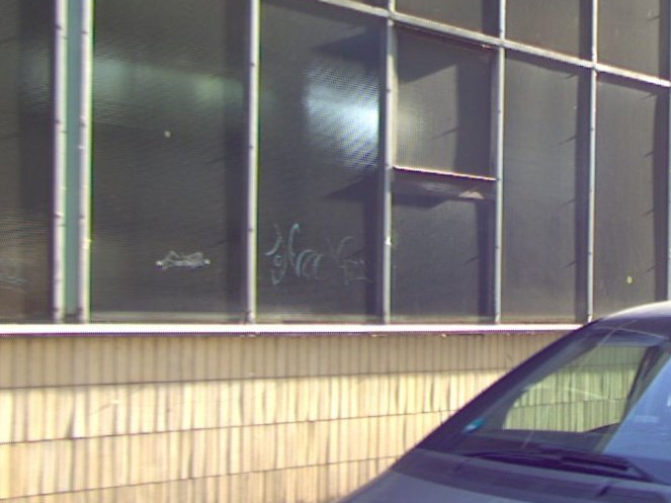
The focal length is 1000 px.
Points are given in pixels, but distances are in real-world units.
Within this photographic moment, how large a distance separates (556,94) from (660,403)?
374 centimetres

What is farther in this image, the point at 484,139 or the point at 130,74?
the point at 484,139

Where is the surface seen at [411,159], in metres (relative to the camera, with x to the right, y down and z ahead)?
(0.51, -0.58, 6.56)

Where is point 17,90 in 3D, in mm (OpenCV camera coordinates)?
(-1547, -757, 5203)

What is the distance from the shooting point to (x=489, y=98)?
699 cm

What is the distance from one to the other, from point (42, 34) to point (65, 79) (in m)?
0.23

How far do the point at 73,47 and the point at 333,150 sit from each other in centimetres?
161

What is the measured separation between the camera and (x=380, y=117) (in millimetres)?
6432

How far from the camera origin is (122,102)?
5462 mm

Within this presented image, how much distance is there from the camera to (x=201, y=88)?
18.7 feet

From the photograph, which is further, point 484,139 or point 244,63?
point 484,139

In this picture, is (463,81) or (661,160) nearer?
(463,81)

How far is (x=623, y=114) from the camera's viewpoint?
7.75m

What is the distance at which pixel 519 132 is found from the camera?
7.11 metres

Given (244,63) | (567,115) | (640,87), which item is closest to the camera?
(244,63)

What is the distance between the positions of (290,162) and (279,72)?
506 millimetres

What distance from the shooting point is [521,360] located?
3578mm

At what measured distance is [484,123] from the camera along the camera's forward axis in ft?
22.7

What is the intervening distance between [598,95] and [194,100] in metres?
3.40

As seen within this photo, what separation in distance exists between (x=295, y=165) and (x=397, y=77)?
3.22 feet

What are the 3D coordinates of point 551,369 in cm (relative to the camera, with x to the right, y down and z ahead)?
(79, 42, 360)

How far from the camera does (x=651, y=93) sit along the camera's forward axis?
7.93 metres

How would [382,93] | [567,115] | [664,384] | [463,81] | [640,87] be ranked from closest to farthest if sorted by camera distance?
[664,384] → [382,93] → [463,81] → [567,115] → [640,87]
